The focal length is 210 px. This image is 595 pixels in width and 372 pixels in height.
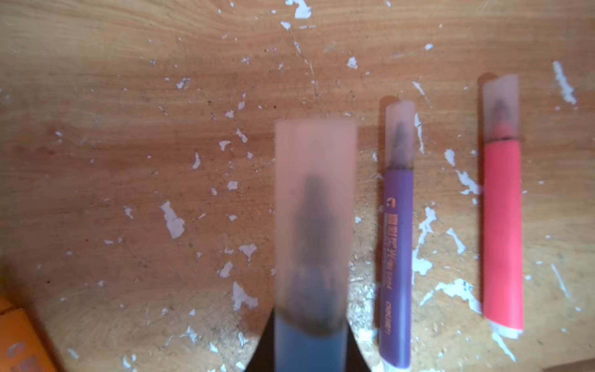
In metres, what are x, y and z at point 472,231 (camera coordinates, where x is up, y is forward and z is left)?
(-0.029, 0.124, -0.101)

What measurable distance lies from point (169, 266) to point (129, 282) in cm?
2.2

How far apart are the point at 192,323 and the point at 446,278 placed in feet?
0.478

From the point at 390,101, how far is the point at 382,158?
0.033m

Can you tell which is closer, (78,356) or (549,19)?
(78,356)

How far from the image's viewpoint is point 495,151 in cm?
11.9

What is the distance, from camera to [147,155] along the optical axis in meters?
0.119

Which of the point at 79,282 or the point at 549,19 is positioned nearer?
the point at 79,282

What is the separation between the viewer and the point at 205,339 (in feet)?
0.372

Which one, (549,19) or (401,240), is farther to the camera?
(549,19)

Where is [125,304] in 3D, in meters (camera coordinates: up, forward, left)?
(-0.064, 0.113, 0.096)

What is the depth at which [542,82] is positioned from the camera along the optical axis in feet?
0.438

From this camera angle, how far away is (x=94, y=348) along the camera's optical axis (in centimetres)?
11.1

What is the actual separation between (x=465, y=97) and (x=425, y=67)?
0.030m

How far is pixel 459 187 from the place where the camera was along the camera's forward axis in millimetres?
126

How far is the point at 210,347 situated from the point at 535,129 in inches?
8.98

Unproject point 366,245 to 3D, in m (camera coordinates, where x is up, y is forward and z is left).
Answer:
(-0.036, 0.121, -0.037)

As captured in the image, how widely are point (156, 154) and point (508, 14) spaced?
235mm

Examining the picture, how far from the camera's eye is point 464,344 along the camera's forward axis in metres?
0.120

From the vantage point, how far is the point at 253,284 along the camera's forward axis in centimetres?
11.7

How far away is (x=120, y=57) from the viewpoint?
122 mm
